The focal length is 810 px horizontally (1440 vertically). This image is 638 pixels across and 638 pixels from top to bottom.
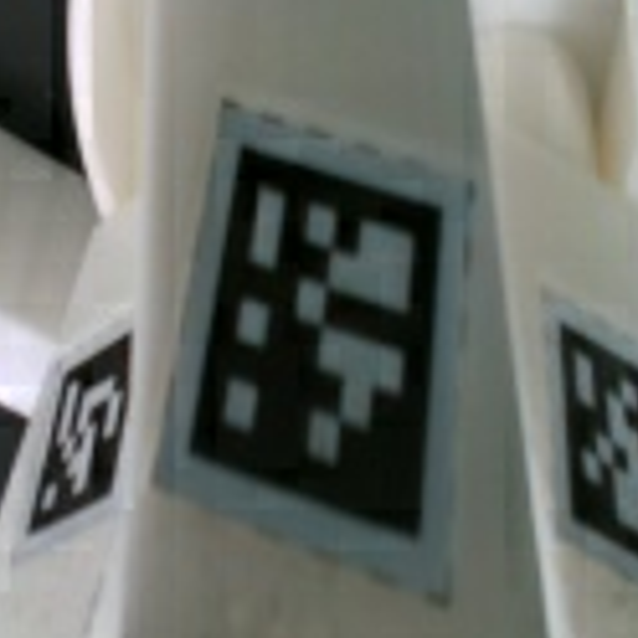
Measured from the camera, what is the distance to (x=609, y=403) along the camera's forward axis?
127 millimetres

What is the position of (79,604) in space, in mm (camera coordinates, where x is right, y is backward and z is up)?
(-32, -108, -22)

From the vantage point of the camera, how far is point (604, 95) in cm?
15.3

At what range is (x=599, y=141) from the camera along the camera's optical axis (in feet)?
0.505

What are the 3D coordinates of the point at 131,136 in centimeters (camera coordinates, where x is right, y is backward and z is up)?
(-3.7, -15.6, 2.0)

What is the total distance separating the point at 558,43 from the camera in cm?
15.6

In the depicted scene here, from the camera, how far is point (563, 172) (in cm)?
14.3

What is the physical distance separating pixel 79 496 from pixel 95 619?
1.5 cm

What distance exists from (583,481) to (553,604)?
14mm

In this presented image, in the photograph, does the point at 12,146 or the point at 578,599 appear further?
the point at 12,146

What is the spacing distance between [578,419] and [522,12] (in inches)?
2.04

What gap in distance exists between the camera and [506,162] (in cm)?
13.9

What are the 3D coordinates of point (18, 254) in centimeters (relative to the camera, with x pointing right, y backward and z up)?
(-7.1, -18.8, 0.9)

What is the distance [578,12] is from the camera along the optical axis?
153 millimetres

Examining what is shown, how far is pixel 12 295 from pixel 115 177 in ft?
0.148

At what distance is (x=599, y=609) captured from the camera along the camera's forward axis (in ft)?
0.371

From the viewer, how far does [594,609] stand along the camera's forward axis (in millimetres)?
113

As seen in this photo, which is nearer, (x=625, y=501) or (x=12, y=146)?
(x=625, y=501)

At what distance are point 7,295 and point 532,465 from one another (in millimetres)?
122

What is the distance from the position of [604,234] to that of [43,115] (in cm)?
12.8
